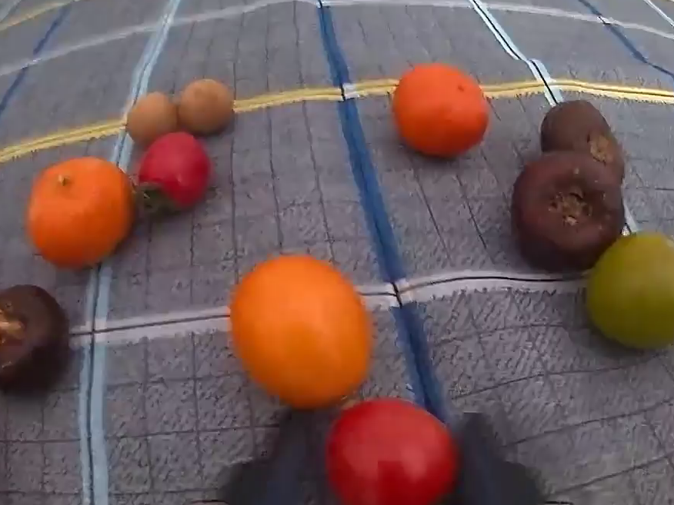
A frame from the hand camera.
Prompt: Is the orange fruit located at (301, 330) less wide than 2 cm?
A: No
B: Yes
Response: A

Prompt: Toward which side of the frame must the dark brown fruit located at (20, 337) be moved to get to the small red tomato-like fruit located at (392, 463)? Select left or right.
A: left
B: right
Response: B

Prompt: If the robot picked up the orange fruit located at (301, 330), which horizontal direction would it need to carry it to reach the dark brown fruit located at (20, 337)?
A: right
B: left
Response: B

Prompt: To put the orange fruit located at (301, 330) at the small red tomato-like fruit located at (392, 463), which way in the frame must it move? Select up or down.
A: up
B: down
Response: B

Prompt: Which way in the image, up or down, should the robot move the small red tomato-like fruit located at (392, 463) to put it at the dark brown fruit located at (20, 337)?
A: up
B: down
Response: A

